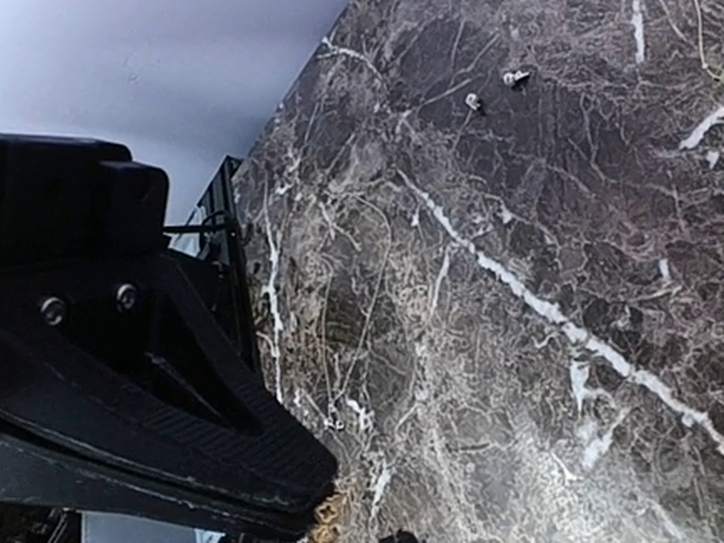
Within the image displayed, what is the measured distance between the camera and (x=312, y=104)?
1.699ft

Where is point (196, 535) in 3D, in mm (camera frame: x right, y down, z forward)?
(-130, 214, 418)

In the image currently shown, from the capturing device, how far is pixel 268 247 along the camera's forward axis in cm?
49.0

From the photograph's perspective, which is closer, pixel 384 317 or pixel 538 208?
pixel 538 208

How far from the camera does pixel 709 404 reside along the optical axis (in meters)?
0.171

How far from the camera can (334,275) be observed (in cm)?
39.1

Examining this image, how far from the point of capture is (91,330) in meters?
0.115

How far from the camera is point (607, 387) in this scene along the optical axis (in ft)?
0.677

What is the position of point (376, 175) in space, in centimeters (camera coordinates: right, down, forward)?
(1.0, -6.6, 39.0)

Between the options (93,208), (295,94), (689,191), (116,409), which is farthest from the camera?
(295,94)

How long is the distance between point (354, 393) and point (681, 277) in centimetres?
19.7

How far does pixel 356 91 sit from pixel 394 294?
0.205m

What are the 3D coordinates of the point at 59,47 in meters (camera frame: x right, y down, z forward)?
(-0.321, -0.242, 0.525)

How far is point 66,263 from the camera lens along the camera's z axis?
0.118 metres

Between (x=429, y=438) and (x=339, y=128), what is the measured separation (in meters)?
0.277

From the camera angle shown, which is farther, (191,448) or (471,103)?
(471,103)

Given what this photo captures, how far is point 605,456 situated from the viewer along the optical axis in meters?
0.196

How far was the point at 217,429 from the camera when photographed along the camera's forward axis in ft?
0.317

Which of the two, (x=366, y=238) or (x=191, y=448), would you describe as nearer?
(x=191, y=448)

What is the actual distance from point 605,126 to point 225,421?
0.709ft

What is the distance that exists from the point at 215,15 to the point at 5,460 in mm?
552

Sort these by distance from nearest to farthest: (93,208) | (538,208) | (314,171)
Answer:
(93,208)
(538,208)
(314,171)

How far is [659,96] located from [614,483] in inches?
6.38
